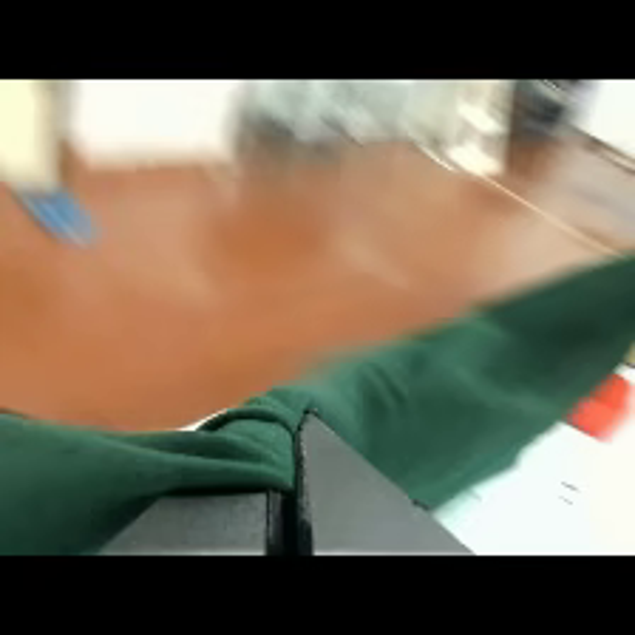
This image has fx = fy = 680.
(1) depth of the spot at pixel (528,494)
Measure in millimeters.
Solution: 1101 millimeters, roughly.
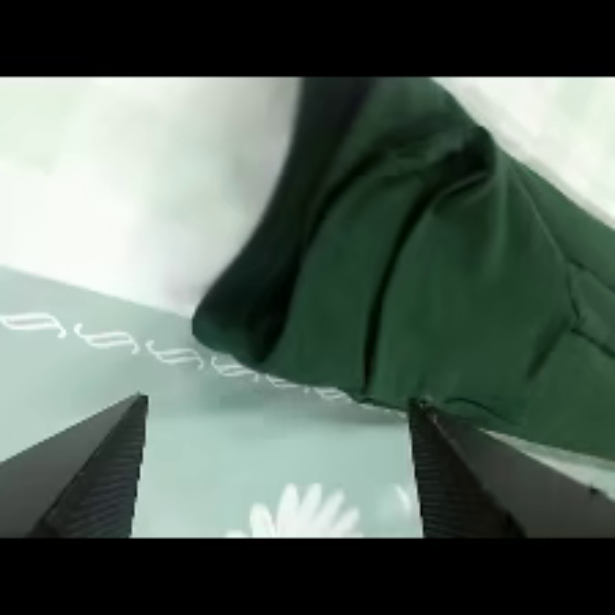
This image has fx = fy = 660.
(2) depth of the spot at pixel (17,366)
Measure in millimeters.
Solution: 268 millimeters, roughly.
